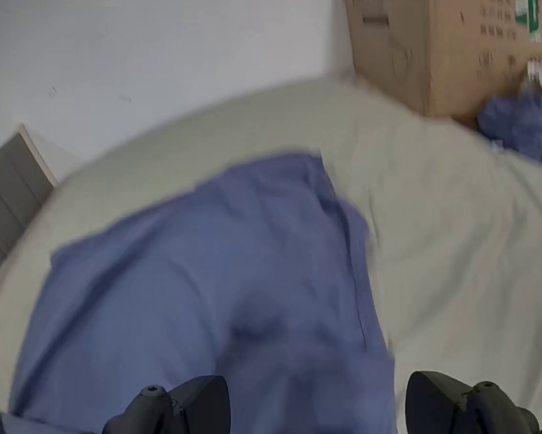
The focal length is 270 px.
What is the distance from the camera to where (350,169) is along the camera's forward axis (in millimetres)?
433

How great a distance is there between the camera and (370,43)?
737mm

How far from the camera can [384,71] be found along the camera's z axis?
2.289 ft

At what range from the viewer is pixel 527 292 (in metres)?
0.192

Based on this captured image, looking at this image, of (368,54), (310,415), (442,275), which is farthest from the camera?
(368,54)

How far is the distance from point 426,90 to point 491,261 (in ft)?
1.424

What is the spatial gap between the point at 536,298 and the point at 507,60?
56.4 centimetres

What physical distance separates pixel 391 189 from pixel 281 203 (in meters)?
0.160

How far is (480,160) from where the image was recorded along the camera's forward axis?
1.217 feet

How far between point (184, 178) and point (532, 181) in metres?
0.660

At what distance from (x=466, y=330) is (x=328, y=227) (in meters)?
0.195

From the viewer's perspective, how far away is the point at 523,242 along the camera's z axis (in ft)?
0.774

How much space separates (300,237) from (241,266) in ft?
0.267

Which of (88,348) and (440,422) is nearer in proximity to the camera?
(440,422)

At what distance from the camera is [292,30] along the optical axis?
913mm

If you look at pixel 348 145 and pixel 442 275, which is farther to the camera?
pixel 348 145

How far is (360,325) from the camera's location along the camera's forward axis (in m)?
0.233

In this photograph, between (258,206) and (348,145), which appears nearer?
(258,206)

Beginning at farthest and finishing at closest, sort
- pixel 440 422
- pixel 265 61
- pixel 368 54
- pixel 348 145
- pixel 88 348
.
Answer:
pixel 265 61 > pixel 368 54 > pixel 348 145 > pixel 88 348 > pixel 440 422

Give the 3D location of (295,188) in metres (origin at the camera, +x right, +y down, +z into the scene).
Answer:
(0.034, -0.041, 0.389)

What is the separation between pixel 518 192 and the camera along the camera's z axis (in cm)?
29.4

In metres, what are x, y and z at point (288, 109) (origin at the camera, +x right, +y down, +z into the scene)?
(0.039, -0.303, 0.741)

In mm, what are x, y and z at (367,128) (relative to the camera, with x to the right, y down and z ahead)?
(194, -190, 536)
